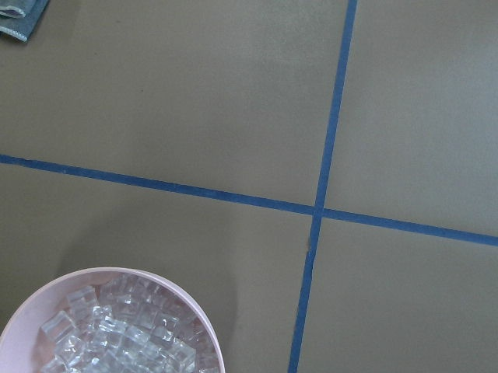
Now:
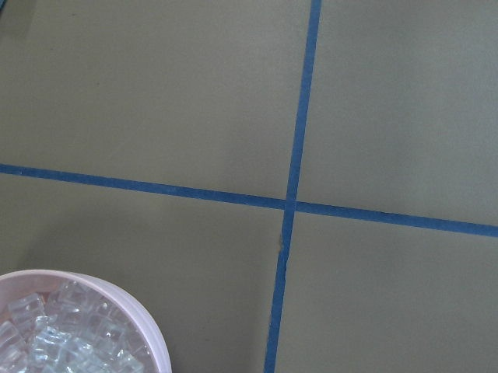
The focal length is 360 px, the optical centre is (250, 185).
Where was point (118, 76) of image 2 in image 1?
[161, 85]
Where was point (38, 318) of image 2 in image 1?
[94, 308]
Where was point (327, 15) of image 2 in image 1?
[356, 42]
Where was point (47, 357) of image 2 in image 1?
[106, 343]
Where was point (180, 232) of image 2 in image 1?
[218, 232]
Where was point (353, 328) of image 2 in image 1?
[368, 319]
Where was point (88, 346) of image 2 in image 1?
[143, 333]
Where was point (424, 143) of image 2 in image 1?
[435, 162]
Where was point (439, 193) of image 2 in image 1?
[445, 206]
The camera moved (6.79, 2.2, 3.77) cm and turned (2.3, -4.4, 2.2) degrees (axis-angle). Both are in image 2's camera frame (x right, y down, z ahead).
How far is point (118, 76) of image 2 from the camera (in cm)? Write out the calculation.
Same point in image 1: (161, 85)
Lens distortion: small
Corrected for the turn = (161, 85) rotated by (-2.3, 4.4, -2.2) degrees = (187, 105)
Parallax in x = 187 - 118 = 69 px
Pixels from centre = 187 - 250 = -63 px
Depth = (focal length · move right - pixels from centre · move ahead) / parallax = (360 · 6.79 - (-63) · 3.77) / 69 = (2444.4 - (-237.51)) / 69 = 2681.91 / 69 = 38.9 cm
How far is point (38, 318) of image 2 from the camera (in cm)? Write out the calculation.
Same point in image 1: (94, 308)
Lens distortion: small
Corrected for the turn = (94, 308) rotated by (-2.3, 4.4, -2.2) degrees = (129, 326)
Parallax in x = 129 - 38 = 91 px
Pixels from centre = 129 - 250 = -121 px
Depth = (focal length · move right - pixels from centre · move ahead) / parallax = (360 · 6.79 - (-121) · 3.77) / 91 = (2444.4 - (-456.17)) / 91 = 2900.57 / 91 = 31.9 cm
